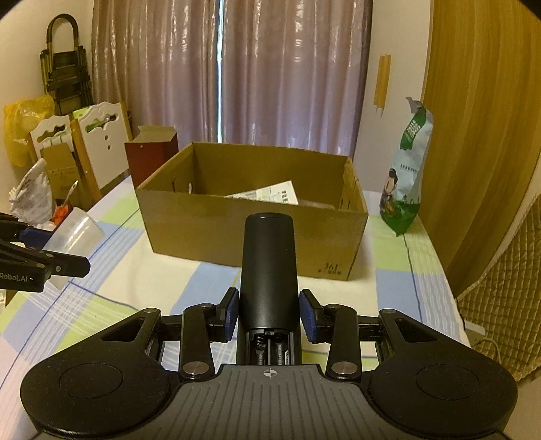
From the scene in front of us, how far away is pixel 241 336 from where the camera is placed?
12.6 centimetres

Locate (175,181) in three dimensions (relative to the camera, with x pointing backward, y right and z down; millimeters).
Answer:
(-454, -181, -100)

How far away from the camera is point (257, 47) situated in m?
1.10

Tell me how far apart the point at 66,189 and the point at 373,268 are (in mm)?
1321

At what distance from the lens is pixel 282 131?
1416 millimetres

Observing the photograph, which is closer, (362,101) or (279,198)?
(279,198)

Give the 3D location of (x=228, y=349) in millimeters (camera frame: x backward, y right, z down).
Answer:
(-289, -52, 143)

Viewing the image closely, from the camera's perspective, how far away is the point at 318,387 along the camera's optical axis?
0.167ft

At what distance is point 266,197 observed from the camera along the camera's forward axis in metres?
0.46

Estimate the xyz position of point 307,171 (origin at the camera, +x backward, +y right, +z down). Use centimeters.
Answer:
(-50.0, 7.6, -12.6)

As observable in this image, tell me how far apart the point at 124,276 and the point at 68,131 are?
1.02 metres

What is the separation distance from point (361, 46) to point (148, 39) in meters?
1.25

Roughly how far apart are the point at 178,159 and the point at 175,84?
119.7 cm

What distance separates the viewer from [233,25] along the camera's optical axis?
1.03m

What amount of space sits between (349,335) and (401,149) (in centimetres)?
48.5

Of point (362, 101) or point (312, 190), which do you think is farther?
point (362, 101)

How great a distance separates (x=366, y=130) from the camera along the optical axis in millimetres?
1087

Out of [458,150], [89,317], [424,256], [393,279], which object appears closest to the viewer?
[89,317]

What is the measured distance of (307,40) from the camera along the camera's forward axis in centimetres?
104.0

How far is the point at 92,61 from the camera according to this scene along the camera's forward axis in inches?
47.20

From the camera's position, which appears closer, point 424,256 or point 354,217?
point 354,217

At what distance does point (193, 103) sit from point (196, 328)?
1.60 metres

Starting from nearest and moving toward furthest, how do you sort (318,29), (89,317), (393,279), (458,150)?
1. (89,317)
2. (393,279)
3. (458,150)
4. (318,29)
